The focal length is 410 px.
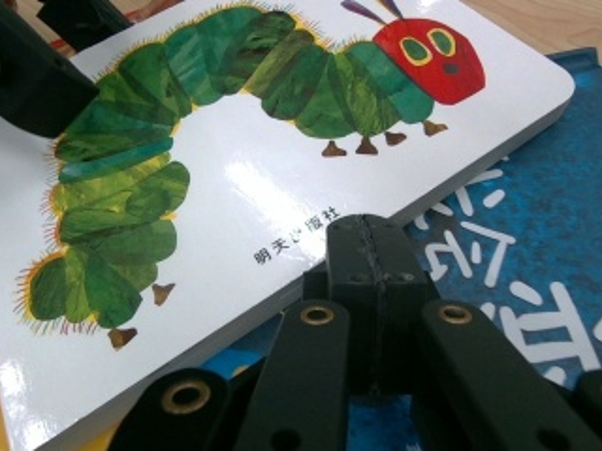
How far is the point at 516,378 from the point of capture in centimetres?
5.2

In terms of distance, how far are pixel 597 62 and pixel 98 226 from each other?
170 mm

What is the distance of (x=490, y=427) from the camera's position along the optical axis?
0.045 meters

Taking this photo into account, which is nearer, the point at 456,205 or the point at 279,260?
the point at 279,260

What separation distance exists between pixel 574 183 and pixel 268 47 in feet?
0.363

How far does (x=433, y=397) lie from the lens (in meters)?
0.065

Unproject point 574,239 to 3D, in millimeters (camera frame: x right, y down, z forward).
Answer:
(75, 4, 107)

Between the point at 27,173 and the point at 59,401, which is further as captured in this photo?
the point at 27,173

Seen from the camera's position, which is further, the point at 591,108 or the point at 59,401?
the point at 591,108

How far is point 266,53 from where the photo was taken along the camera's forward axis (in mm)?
147

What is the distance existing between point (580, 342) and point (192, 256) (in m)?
0.101

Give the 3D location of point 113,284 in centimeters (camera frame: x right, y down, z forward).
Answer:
(-5.0, 1.6, 11.2)

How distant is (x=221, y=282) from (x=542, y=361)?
0.080 m

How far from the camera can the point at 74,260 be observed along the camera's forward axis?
0.386ft

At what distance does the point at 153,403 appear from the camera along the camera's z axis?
2.11 inches

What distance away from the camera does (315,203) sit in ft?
0.351

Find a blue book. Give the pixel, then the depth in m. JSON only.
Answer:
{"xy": [587, 245], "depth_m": 0.106}

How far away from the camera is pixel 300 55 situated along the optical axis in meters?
0.143
